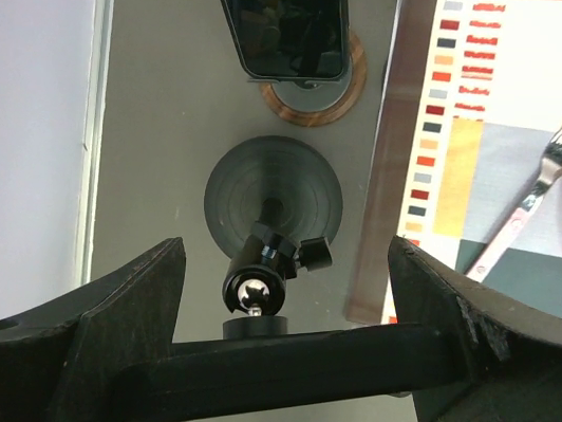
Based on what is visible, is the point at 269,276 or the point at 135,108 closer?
the point at 269,276

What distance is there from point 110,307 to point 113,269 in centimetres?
36.9

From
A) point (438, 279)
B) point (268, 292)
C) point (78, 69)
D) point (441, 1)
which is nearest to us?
point (438, 279)

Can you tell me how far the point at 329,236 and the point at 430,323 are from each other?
23.7cm

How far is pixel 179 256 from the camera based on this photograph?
0.461 feet

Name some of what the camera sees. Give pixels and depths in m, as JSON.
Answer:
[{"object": "patterned placemat", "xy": [489, 101], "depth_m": 0.322}, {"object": "black round-based post", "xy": [273, 201], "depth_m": 0.332}, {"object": "phone stand", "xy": [311, 110], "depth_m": 0.351}, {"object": "fork", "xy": [547, 169], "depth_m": 0.317}]

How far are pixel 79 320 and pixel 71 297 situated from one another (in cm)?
1.8

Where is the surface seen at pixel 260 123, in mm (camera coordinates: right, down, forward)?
(-19, -79, 372)

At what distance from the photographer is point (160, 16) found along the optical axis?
383 millimetres

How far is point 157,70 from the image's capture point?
390mm

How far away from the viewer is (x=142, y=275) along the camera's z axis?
10.8 centimetres

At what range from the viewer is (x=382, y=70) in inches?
13.39

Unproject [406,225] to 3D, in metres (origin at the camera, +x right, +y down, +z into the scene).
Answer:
(0.107, 0.013, 0.352)

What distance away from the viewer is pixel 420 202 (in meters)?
0.346

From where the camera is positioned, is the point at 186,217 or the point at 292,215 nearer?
the point at 292,215

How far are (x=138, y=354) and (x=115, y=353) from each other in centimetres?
1.4

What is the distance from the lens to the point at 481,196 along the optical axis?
1.096ft

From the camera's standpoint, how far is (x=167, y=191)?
0.403m
